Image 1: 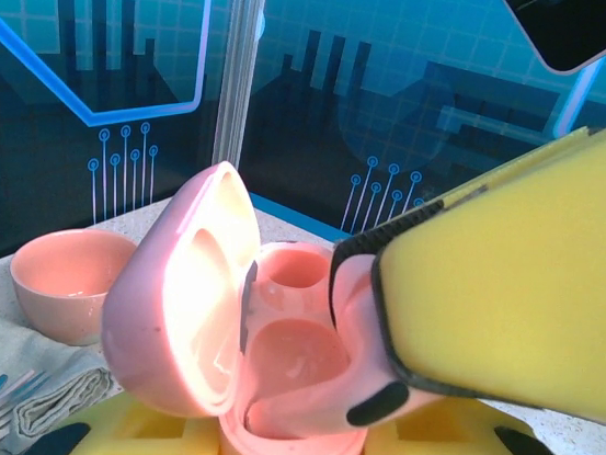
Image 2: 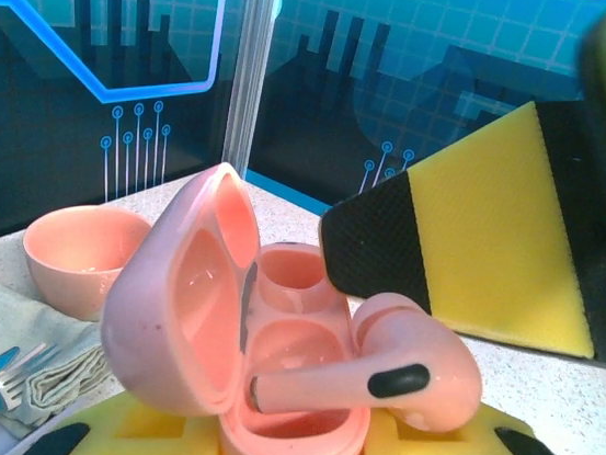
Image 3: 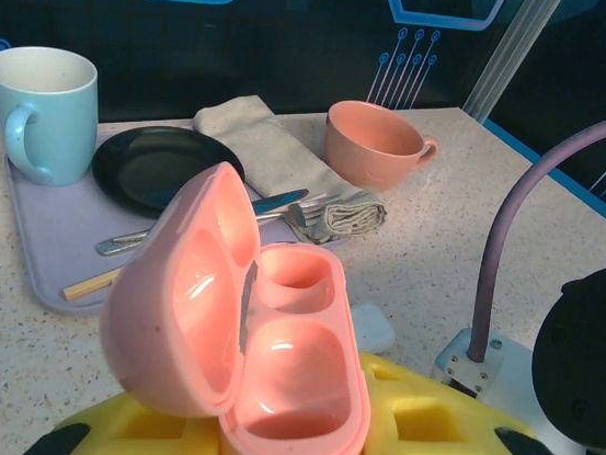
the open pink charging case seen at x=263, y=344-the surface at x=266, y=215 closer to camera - the open pink charging case seen at x=263, y=344
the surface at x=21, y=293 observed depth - 30.9 cm
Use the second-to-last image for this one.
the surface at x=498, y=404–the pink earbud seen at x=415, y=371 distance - 44.3 cm
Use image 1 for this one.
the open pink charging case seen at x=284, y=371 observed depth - 7.1 cm
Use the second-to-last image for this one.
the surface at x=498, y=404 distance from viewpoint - 43.4 cm
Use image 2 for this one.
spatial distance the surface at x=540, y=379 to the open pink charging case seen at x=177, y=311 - 53.2 cm
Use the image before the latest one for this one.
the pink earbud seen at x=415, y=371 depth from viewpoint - 6.0 cm
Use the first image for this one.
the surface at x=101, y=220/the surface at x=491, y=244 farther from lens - the surface at x=101, y=220
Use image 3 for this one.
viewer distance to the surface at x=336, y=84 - 64.2 cm
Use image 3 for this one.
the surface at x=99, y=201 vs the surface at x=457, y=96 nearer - the surface at x=99, y=201
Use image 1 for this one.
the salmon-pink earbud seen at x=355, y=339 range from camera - 5.5 cm
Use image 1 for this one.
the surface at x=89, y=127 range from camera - 53.5 cm
